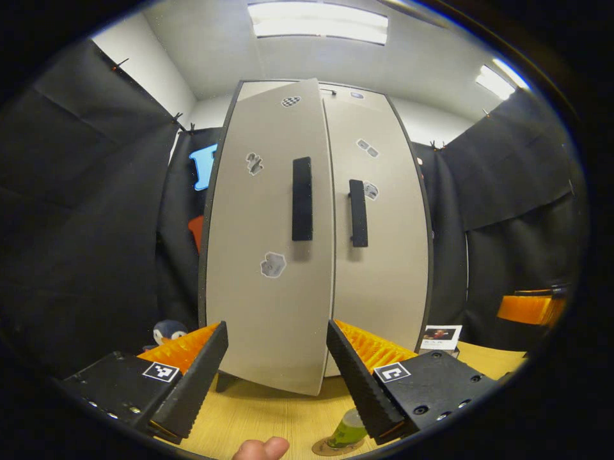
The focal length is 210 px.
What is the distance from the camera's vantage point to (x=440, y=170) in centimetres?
108.1

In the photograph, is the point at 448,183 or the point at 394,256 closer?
the point at 394,256

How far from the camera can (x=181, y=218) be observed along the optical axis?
1.02 m

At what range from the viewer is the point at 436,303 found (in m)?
0.88

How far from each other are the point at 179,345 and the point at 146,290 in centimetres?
99.3

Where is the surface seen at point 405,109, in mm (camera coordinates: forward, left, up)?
(1889, -1265, 1661)

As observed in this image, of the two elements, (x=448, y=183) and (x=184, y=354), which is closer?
(x=184, y=354)

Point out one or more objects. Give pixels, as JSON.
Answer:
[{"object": "tall beige cabinet", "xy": [382, 268]}]

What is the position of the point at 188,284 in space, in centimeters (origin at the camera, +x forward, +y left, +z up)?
(94.9, 63.3, -33.7)

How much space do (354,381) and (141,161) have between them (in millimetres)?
1297

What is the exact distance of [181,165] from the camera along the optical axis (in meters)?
1.13

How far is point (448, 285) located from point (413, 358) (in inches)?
45.04

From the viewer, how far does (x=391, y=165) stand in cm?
46.1

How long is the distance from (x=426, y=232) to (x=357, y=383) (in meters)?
0.47

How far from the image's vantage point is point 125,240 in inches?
26.69

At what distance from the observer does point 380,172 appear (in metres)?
0.45

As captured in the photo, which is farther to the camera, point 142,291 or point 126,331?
point 142,291

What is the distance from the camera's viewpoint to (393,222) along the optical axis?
0.43m
